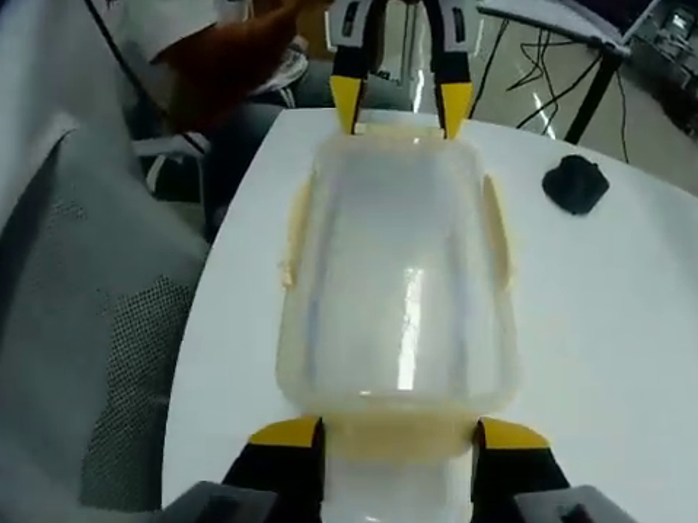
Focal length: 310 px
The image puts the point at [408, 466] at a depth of 16.3 centimeters.
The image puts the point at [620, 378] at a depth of 17.0 centimeters.
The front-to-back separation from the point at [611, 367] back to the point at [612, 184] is 10.3 centimeters.
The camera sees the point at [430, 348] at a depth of 17.5 centimeters.
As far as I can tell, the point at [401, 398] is 16.3 centimeters from the camera.
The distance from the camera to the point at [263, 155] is 31.2 centimeters.
